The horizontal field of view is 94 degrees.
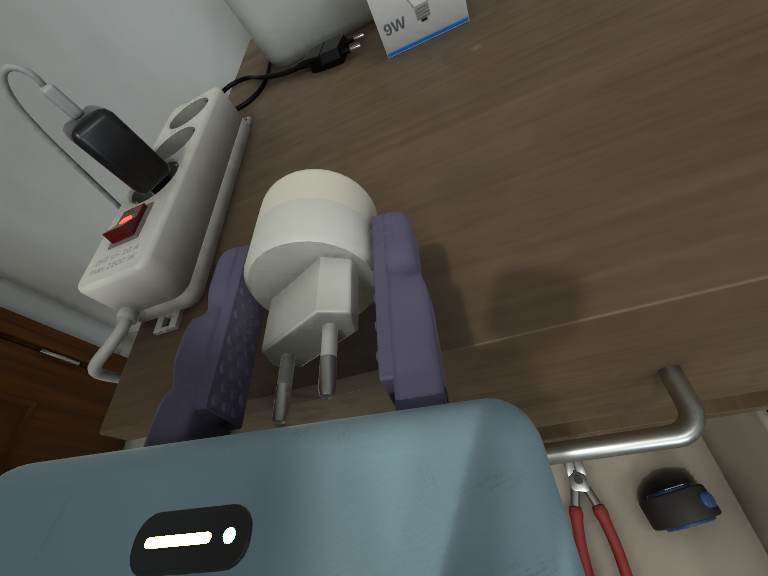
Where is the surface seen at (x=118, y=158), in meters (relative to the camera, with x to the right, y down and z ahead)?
(-0.152, -0.074, 0.206)

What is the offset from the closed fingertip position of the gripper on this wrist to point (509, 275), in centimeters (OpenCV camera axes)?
(5.3, 1.2, 2.6)

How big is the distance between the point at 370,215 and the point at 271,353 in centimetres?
5.2

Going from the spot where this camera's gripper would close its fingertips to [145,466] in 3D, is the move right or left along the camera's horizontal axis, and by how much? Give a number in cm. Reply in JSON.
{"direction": "left", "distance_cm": 3.8}

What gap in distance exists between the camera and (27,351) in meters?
0.857

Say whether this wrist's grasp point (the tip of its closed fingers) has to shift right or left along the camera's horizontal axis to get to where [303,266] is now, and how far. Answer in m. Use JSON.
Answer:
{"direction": "left", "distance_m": 0.020}

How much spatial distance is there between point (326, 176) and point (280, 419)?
71 mm

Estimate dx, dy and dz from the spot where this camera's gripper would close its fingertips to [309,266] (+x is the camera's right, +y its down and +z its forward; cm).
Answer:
(-1.8, 1.1, -1.6)

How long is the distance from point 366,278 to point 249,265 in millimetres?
33

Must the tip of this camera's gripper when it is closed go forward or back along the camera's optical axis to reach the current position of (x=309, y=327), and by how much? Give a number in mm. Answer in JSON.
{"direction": "back", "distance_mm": 26}

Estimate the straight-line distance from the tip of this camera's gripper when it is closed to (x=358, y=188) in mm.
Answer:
16

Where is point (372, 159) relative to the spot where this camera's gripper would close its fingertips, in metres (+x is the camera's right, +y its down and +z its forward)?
(-0.004, -0.063, 0.107)

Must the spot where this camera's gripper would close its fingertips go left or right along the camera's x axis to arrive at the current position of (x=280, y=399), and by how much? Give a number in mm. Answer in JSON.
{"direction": "left", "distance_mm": 23}

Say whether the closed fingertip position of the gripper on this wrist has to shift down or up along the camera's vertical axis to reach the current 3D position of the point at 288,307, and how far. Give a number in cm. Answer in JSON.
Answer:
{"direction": "down", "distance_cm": 2.3}

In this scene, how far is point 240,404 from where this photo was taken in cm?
9.6

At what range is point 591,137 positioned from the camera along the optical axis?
0.165 meters

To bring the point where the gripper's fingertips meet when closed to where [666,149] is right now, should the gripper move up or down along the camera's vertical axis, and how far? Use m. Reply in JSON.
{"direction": "up", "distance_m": 0.039}

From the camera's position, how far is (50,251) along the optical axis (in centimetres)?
79.3

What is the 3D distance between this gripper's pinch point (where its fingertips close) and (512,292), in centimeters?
6.0

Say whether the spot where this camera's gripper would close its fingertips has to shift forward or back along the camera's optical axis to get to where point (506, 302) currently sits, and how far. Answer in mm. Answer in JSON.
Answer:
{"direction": "forward", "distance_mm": 21}
